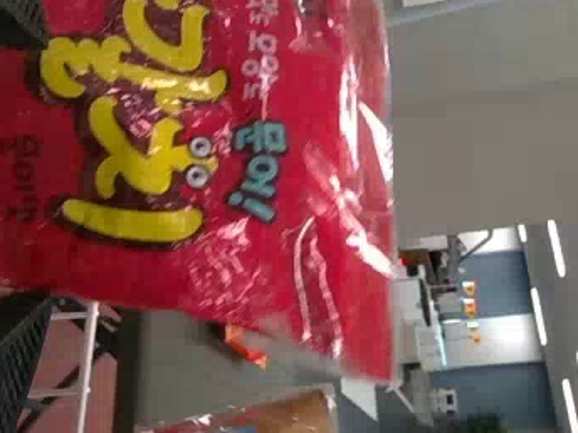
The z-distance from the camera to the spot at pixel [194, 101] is 7.2 inches.
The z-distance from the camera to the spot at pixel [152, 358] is 34.3 inches.
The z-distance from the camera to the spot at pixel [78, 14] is 7.4 inches.
